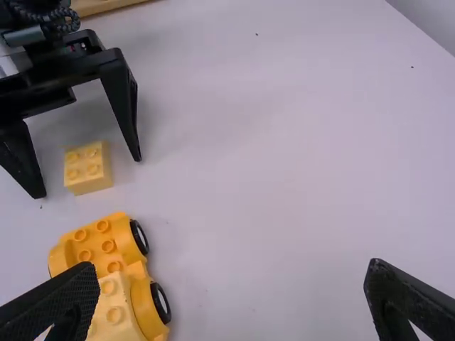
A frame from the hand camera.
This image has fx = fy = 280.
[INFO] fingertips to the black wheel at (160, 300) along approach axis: 51 millimetres
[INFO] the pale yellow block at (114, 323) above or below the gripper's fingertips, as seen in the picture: below
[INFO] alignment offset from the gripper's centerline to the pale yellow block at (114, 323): 64 millimetres left, then 69 millimetres down
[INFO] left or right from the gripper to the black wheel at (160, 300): left
